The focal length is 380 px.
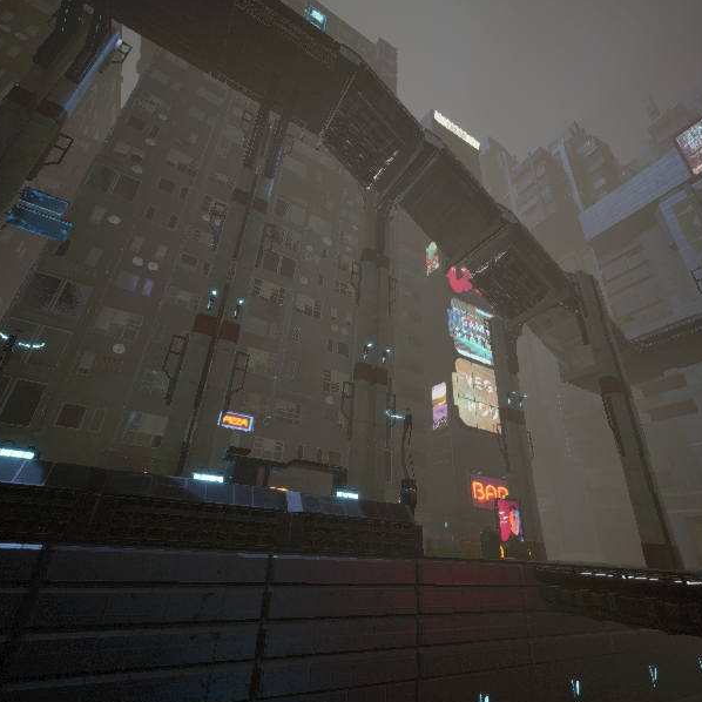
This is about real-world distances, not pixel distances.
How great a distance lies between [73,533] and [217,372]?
867 centimetres

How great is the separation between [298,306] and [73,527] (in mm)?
21933

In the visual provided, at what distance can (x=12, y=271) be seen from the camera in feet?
105

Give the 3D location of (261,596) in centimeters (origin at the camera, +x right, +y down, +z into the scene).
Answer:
(-277, 762, 1165)

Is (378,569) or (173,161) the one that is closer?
(378,569)

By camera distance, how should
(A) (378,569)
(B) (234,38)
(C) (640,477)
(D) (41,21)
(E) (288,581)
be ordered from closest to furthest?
1. (E) (288,581)
2. (A) (378,569)
3. (C) (640,477)
4. (B) (234,38)
5. (D) (41,21)

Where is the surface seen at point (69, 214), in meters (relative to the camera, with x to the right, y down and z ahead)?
(-16.75, -8.16, 22.79)

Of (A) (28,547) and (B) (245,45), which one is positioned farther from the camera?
(B) (245,45)

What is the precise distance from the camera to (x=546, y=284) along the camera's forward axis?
88.0ft

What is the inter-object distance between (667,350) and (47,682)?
3602 cm

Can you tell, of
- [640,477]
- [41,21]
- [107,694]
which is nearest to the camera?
[107,694]

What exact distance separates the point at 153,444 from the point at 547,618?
2200 centimetres

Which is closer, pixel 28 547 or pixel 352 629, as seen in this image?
pixel 28 547

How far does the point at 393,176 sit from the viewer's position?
86.3ft

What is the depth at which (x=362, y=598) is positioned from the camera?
13.1 metres

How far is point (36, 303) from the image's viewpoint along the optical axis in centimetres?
2033

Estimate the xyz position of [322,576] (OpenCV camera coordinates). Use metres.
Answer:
(-0.97, 7.69, 12.76)

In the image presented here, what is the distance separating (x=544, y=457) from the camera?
57.2 meters

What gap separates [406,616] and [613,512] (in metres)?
46.2

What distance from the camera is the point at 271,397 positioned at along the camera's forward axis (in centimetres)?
2556

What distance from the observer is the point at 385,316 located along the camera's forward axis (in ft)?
82.7

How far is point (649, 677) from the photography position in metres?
18.9

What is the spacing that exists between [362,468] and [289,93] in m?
23.9
